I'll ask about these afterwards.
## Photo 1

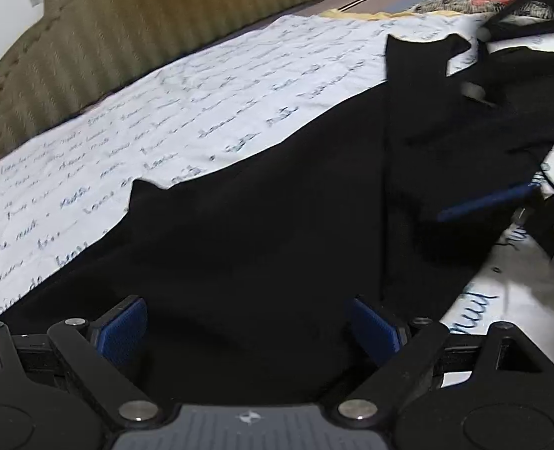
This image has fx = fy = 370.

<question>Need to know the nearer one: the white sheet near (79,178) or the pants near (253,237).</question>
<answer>The pants.</answer>
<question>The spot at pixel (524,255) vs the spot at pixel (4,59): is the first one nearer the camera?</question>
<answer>Yes.</answer>
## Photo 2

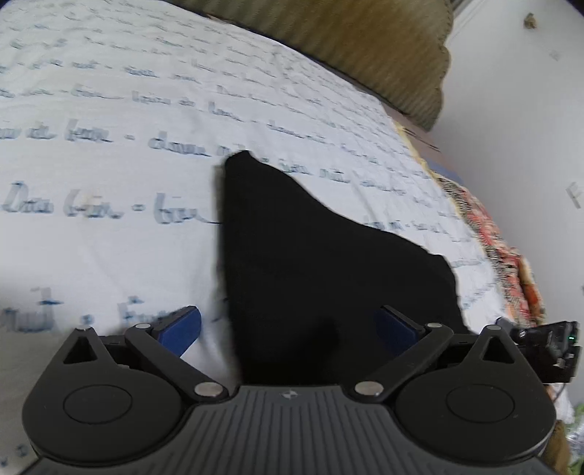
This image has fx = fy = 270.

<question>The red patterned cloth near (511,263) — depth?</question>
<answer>Roughly 0.833 m.</answer>
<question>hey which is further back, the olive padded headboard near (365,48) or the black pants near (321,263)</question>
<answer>The olive padded headboard.</answer>
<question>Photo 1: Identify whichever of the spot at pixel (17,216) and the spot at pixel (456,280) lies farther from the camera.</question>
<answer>The spot at pixel (17,216).</answer>
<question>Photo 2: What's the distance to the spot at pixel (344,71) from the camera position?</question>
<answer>Roughly 1.044 m.</answer>
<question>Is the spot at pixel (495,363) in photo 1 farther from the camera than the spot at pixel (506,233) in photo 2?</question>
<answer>No.</answer>
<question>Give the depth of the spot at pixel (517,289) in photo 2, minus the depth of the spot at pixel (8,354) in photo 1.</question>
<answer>0.669 m.</answer>
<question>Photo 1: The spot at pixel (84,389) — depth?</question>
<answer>Roughly 0.067 m.</answer>
